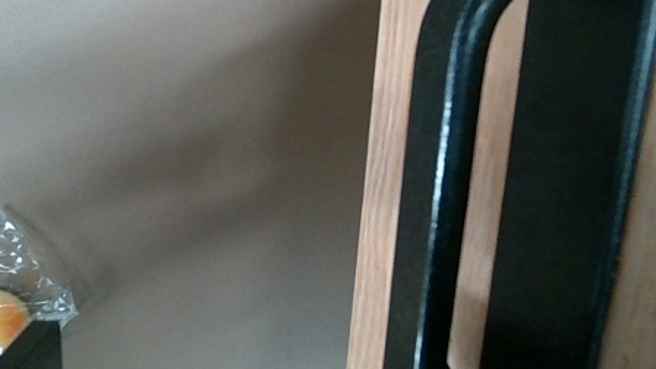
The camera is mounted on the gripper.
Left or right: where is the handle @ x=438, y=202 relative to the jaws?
Right

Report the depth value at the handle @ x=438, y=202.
Roughly 0.090 metres

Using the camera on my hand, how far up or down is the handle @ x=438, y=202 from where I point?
0.051 metres up

